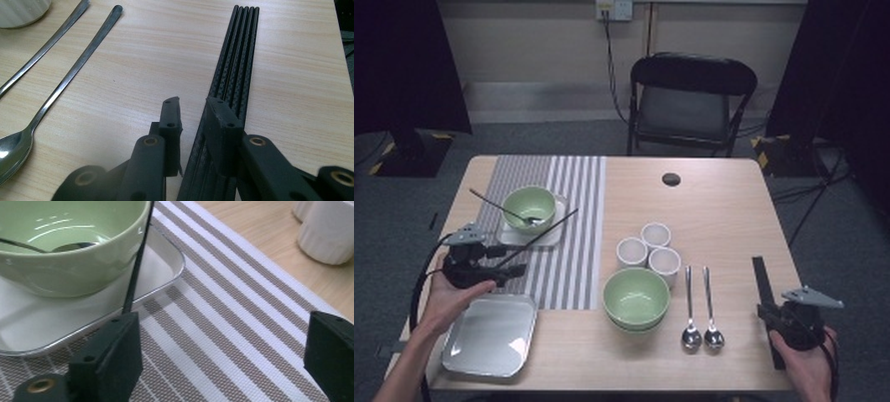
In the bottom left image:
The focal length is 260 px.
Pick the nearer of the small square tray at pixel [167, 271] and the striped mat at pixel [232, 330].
the striped mat
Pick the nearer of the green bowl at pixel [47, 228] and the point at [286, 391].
the point at [286, 391]
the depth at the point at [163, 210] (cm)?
29.3 cm
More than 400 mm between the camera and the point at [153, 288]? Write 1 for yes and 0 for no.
0
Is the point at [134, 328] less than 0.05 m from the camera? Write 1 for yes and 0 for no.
0
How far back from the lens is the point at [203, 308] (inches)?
8.3 in
